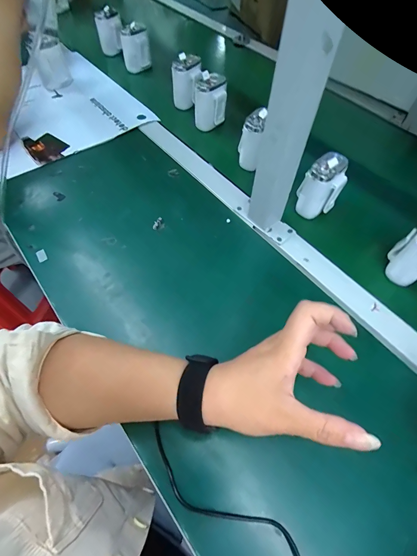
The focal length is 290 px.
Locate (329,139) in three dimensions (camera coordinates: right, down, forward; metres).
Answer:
(0.383, -0.438, 0.914)

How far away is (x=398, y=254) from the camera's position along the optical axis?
15.40 inches

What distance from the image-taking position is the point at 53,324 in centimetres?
30.3

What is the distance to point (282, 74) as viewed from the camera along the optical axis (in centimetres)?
28.1

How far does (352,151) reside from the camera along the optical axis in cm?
91.0

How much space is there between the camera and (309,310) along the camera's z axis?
22.3 centimetres

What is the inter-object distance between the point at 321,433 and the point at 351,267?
0.924 m

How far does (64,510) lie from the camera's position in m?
0.208

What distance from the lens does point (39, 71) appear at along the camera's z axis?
59.3 cm

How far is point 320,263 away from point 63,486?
379mm

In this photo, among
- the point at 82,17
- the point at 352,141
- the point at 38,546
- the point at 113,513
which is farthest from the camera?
the point at 82,17

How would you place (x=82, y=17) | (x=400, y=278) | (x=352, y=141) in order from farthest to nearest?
(x=82, y=17)
(x=352, y=141)
(x=400, y=278)

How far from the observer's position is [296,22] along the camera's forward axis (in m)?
0.249

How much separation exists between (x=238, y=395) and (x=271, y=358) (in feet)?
0.119

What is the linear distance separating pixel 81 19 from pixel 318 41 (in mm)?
1156

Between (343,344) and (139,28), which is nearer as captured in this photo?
(343,344)

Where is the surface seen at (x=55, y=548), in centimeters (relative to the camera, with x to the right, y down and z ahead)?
(-10.0, 17.7, 18.9)

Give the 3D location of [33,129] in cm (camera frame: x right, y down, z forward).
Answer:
(-34.8, -29.5, 57.6)

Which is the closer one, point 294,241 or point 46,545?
point 46,545

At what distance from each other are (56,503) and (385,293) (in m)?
1.038

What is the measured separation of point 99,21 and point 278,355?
87.8 centimetres

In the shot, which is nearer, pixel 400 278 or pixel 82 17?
pixel 400 278

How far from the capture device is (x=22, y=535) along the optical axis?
0.186 meters
